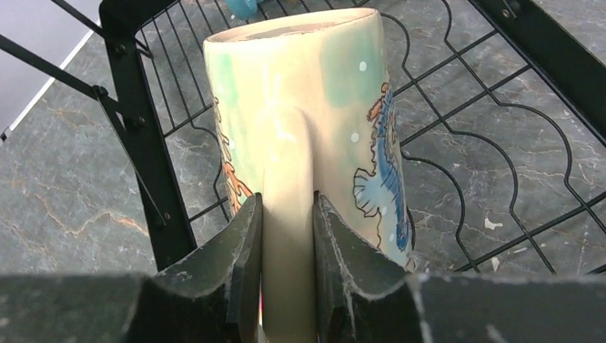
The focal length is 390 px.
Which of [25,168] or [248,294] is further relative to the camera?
[25,168]

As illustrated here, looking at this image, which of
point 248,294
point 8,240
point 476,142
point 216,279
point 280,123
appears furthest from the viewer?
point 8,240

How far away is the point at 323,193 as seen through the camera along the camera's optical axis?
154 mm

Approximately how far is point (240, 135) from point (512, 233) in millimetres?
200

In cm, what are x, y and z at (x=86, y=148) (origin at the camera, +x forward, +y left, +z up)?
(43.0, 24.1, 2.5)

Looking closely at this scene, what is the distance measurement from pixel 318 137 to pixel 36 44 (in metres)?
0.563

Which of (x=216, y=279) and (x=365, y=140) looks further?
(x=365, y=140)

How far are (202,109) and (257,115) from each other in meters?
0.256

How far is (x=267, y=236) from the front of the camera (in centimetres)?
12.8

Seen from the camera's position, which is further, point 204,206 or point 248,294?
point 204,206

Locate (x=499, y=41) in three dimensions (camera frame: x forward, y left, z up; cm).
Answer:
(29.8, -14.9, 9.9)

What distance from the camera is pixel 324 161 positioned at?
0.149 m

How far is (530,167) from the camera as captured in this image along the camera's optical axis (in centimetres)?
26.6

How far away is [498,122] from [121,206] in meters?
0.343

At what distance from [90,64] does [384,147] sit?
1.466 feet

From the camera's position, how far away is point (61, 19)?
53.1 cm

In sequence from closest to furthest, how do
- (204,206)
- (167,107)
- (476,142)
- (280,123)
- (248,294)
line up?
(248,294) → (280,123) → (476,142) → (204,206) → (167,107)

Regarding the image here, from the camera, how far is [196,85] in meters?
0.395

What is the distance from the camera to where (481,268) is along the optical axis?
25.8cm

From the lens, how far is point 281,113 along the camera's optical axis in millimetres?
139

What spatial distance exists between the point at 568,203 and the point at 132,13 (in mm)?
424

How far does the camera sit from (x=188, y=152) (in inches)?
14.76

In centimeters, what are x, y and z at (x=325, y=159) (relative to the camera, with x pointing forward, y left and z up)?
(14.9, -0.8, 0.5)
